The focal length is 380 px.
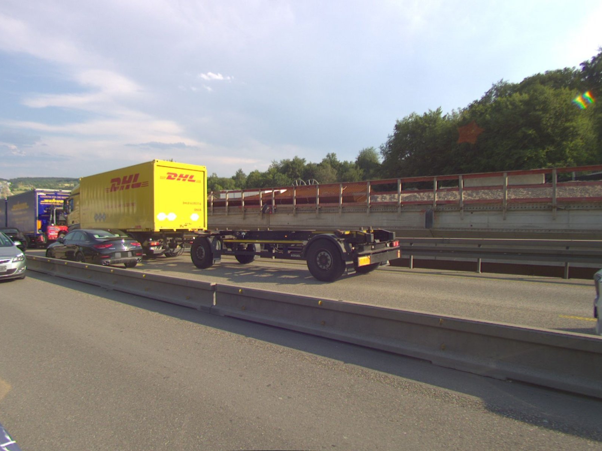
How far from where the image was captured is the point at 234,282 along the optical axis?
9.52 m

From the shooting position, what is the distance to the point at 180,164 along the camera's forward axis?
15157mm

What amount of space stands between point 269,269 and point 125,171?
8149mm

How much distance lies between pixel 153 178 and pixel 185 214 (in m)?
1.99

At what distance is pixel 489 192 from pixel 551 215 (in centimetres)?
355

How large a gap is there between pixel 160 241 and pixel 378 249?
933cm

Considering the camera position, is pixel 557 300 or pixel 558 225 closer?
pixel 557 300

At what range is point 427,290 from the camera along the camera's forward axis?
26.9 ft

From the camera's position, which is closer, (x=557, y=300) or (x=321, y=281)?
(x=557, y=300)

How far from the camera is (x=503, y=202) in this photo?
630 inches

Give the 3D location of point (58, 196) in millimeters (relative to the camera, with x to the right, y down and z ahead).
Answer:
(-17154, -2007, 25342)

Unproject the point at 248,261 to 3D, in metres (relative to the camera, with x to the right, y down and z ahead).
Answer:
(-1.99, 1.30, 14.03)

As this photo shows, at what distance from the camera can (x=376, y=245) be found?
987 cm

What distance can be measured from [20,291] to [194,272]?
4.56 metres

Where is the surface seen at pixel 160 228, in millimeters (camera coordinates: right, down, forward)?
(-5519, 121, 14405)

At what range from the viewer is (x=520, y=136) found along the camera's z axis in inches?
2168

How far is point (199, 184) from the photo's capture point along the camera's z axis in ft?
52.4

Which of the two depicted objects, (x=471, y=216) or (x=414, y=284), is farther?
(x=471, y=216)

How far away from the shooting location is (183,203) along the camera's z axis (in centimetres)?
1531

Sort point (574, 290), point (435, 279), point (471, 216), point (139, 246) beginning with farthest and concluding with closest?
point (471, 216) → point (139, 246) → point (435, 279) → point (574, 290)

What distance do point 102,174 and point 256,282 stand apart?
11714 millimetres

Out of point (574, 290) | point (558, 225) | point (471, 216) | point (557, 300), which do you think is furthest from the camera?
point (471, 216)

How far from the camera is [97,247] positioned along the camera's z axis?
1121 cm
